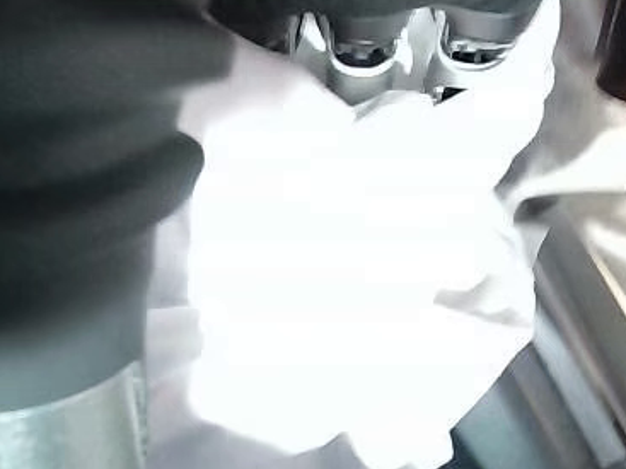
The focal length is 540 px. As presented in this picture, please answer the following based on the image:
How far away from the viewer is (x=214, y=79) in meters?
0.06

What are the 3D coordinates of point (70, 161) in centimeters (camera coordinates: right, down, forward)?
(-2.4, -0.7, 5.5)

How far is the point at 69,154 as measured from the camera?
5.4 centimetres

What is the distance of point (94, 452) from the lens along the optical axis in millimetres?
70

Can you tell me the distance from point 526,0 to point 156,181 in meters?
0.07

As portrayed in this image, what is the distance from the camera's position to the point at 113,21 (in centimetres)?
5.1

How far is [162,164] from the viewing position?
0.205ft

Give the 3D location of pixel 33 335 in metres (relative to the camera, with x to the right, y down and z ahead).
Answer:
(-0.033, 0.012, 0.060)

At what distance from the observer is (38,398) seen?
0.209ft

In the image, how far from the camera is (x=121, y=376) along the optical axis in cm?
7.0

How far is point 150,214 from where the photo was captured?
64mm

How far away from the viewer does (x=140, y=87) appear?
0.184ft

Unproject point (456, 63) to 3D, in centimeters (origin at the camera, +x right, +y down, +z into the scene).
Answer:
(3.1, -3.6, 12.7)
